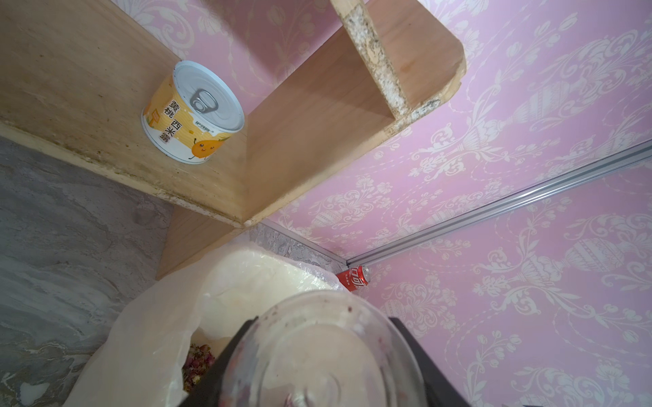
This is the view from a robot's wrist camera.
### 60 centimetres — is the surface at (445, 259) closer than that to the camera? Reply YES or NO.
NO

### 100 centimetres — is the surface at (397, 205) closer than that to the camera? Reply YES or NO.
YES

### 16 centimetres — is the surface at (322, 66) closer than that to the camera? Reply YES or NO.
NO

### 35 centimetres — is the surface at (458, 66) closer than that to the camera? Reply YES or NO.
YES

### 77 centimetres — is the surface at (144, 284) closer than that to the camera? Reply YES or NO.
YES

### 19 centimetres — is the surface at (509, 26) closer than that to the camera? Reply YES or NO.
NO

